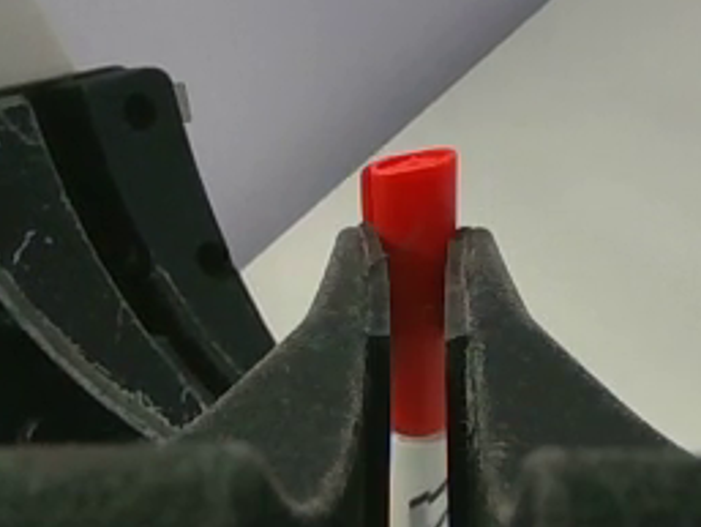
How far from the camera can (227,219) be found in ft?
2.636

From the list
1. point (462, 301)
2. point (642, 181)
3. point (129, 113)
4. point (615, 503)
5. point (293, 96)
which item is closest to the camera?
point (615, 503)

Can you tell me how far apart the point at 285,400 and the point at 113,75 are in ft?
0.433

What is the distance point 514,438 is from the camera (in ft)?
0.258

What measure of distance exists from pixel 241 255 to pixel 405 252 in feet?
2.277

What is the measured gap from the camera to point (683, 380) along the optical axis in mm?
501

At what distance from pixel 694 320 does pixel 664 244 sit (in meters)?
0.057

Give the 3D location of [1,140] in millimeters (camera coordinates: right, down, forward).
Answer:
(-60, -21, 188)

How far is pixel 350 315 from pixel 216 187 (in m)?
0.688

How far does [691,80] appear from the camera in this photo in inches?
24.80

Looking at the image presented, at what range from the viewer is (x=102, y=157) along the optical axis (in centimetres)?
19.8

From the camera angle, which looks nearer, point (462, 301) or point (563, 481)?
point (563, 481)

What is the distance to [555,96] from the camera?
0.700 meters

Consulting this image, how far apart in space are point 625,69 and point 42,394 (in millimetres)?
552

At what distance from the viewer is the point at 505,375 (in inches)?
3.67

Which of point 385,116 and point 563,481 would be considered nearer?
point 563,481

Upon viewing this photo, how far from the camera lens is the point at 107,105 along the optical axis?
0.202m

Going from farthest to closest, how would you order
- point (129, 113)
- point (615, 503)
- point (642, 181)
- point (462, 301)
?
1. point (642, 181)
2. point (129, 113)
3. point (462, 301)
4. point (615, 503)

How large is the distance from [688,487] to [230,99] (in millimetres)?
745

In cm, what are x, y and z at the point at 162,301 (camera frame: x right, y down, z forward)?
(-3.3, 0.6, 19.7)

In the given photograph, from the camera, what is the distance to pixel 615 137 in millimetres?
637

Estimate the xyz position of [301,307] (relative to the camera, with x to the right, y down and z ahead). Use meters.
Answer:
(-0.031, 0.027, 0.720)

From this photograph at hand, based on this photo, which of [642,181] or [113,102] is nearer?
[113,102]
